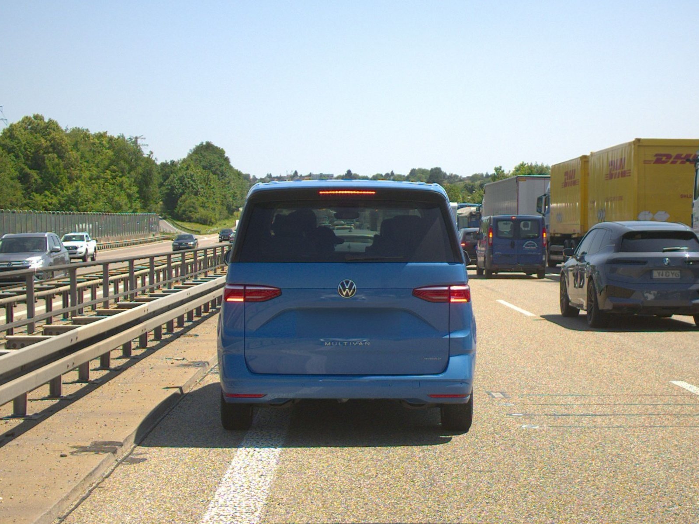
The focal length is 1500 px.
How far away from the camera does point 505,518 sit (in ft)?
26.3

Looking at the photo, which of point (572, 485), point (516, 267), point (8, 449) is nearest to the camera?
point (572, 485)

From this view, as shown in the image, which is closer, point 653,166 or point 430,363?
point 430,363

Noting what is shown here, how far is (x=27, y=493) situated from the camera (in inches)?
331

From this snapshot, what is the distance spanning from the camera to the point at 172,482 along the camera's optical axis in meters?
9.03

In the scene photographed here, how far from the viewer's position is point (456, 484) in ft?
29.9

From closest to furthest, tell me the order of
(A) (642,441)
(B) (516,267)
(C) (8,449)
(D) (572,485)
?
1. (D) (572,485)
2. (C) (8,449)
3. (A) (642,441)
4. (B) (516,267)

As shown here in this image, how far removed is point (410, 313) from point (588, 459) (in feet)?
5.13

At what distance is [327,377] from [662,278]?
12922 mm

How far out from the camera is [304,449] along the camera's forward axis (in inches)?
413

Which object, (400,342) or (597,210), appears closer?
(400,342)

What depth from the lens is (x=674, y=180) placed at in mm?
41747

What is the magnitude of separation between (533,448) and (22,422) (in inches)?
147

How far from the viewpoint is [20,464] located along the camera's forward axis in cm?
920

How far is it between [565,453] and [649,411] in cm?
271

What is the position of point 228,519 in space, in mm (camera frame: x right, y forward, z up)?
(-641, 7922, -1354)

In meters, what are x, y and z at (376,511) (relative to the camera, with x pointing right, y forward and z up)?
(0.15, 8.24, -1.36)

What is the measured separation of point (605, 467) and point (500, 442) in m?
1.22

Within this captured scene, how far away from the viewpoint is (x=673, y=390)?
47.8 feet

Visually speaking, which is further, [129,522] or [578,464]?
[578,464]

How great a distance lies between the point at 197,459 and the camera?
9879 mm

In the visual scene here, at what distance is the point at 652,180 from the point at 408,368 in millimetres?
32528

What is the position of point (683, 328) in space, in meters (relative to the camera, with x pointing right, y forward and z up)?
(5.32, 23.76, -1.05)
